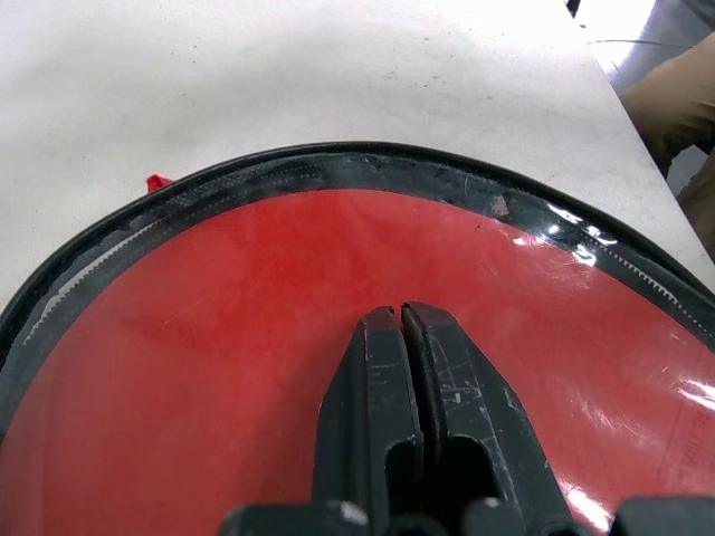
Let me know the depth of the point at (334,166).
=> Its depth is about 0.140 metres.
what is distance of the point at (661,376) to the camera
=> Around 0.110 metres.
So how far away from us is the point at (550,154) in this picture?
=> It's roughly 0.209 metres from the lens.
does the point at (231,420) exceed 0.19 metres in distance from the camera
(Y/N)
=> N
Do you think the point at (274,45) or the point at (498,343) is closer to the camera?
=> Should be the point at (498,343).
How far into the scene is the point at (659,403), counting from the camera?
=> Somewhere near 0.106 metres.
What's the length of the vector from the point at (661,376) to the point at (659,403)?
=> Just about 0.008 metres.
